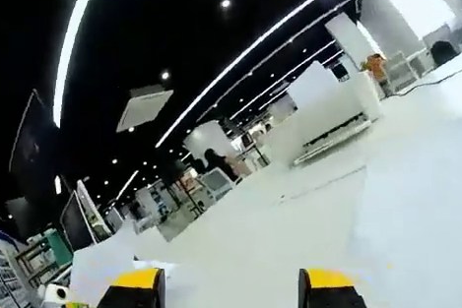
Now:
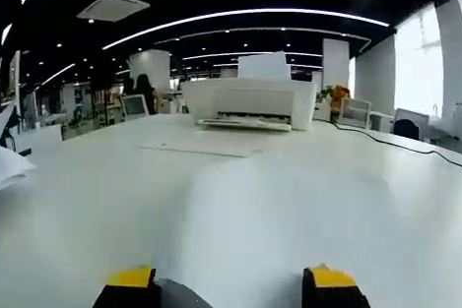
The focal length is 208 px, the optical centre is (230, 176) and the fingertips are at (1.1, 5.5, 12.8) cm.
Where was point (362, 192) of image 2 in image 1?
[461, 134]
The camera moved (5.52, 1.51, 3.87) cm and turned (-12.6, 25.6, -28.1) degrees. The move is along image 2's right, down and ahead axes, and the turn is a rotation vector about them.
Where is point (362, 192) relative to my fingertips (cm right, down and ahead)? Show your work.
In image 1: (461, 134)
Lens distortion: too large to triangulate
Depth by eye ≈ 21.6 cm
Right of the camera ≈ 16.0 cm
Down from the camera ≈ 1.9 cm
Offset = (right, down, depth) - fingertips = (16.0, 1.9, 21.6) - (1.1, 5.5, 12.8) = (14.9, -3.6, 8.8) cm
Between the fingers? no
